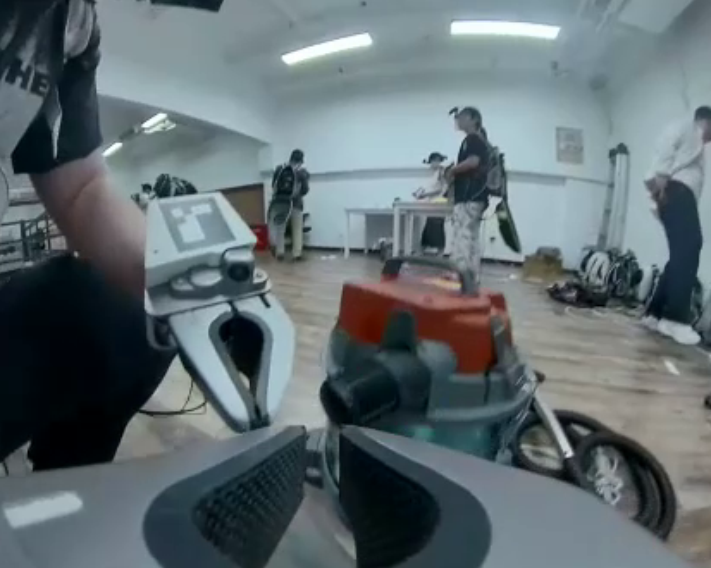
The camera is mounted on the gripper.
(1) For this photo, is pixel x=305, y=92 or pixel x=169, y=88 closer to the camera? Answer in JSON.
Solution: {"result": "pixel x=169, y=88"}
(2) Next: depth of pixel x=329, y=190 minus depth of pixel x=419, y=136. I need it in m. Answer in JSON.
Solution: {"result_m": 0.70}
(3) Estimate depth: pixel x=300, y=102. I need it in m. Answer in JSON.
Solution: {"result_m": 4.34}
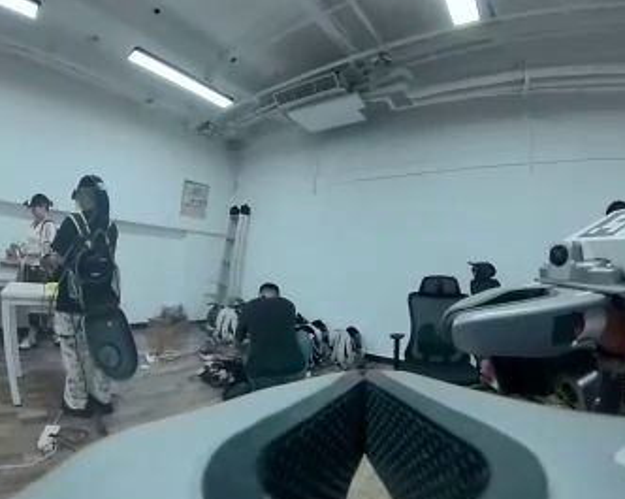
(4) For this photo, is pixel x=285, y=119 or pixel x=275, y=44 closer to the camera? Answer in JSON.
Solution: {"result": "pixel x=275, y=44"}
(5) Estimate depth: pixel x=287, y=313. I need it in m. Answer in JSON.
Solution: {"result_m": 2.11}
